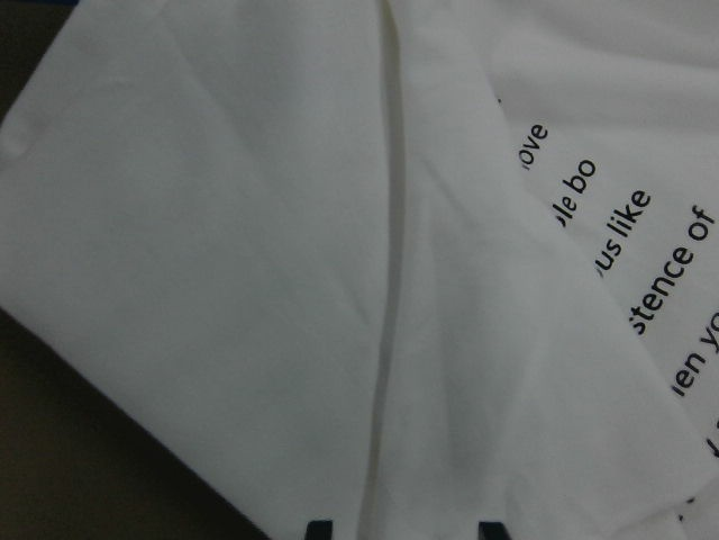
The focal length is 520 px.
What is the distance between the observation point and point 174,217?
0.551 feet

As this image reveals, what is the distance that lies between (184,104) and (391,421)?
0.409 ft

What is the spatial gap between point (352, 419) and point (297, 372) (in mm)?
23

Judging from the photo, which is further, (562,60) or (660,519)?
(562,60)

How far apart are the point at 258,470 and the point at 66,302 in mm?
81

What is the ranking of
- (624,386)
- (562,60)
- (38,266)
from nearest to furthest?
1. (38,266)
2. (624,386)
3. (562,60)

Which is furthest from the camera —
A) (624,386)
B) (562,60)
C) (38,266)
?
(562,60)

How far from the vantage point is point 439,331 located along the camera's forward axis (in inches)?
7.07

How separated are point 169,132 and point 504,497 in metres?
0.165

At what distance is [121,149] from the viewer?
6.68 inches

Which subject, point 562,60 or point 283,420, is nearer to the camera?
point 283,420

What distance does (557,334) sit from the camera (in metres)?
0.184

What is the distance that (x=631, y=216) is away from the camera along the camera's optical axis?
0.201 metres

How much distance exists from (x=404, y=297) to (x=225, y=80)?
9.4 cm

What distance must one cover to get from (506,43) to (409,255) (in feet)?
0.328

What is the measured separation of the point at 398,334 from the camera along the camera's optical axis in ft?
0.578

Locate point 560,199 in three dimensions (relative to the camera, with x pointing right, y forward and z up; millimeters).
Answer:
(76, 199, 26)

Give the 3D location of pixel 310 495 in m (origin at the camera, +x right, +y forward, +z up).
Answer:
(-0.016, 0.167, -0.073)

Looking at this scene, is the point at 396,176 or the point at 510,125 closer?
the point at 396,176

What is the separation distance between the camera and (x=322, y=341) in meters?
0.169

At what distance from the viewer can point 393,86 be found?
183 millimetres

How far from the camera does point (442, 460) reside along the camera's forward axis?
17.4 centimetres

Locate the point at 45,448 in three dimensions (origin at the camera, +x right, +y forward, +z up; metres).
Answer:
(-0.111, 0.182, -0.063)
